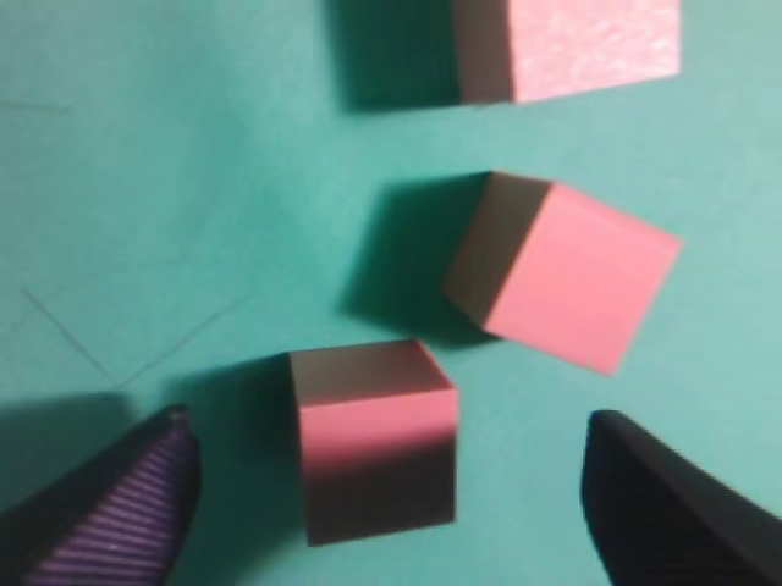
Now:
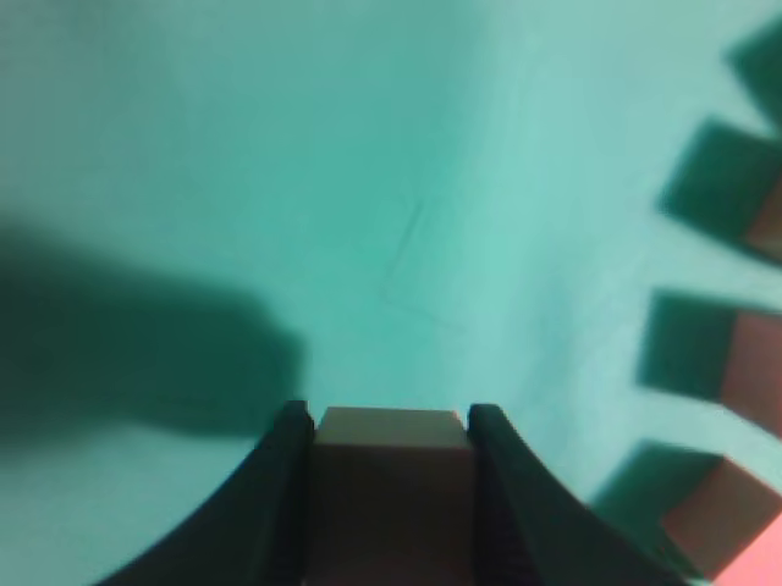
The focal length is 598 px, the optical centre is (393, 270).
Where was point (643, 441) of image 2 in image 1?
[384, 185]
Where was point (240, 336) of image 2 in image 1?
out of view
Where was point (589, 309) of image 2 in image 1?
[239, 27]
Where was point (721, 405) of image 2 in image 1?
[466, 106]
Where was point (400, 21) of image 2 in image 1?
out of view
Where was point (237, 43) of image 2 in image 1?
out of view
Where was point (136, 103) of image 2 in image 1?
out of view
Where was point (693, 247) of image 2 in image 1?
out of view
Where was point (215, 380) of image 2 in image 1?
out of view
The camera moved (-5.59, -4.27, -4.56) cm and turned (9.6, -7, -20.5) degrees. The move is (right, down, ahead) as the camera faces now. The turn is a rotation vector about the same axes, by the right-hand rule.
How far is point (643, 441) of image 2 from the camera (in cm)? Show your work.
Same point in image 1: (384, 185)
Lens distortion: small
With the camera's turn undone = (384, 185) rotated by (-9.6, 7, 20.5) degrees = (468, 299)
Parallax in x = 468 − 643 = -175 px
Pixels from centre = 468 − 393 = 75 px
Depth = (focal length × move right − pixels from centre × move ahead) ÷ parallax = (598 × (-5.59) − 75 × (-4.56)) ÷ (-175) = (-3342.82 − (-342)) ÷ (-175) = -3000.82 ÷ (-175) = 17.1 cm
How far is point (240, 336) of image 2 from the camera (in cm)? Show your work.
Same point in image 1: out of view, so can't triangulate
Depth by eye ≈ 16.8 cm
